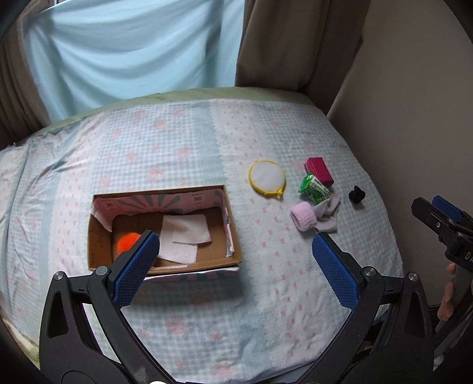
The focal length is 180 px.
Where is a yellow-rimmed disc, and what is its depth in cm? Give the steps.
Pixel: (266, 177)
Opposite edges: (248, 177), (285, 177)
Span in pixels = 285 - 248 = 37 px
True span: about 11.0 cm
Distance from the camera = focal length * true span / span in pixels = 180 * 11.0 / 37 = 53.5 cm
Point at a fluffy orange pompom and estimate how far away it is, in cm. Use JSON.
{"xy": [127, 240], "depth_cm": 32.5}
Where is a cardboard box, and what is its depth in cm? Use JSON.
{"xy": [117, 215], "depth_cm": 40.2}
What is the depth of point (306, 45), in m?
0.61
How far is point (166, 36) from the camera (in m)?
0.64
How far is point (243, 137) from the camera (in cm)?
61.0
